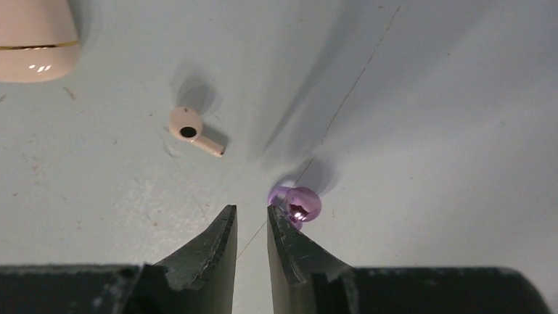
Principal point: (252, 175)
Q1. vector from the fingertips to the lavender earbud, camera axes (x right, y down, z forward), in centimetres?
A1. (2.3, -0.5, 0.9)

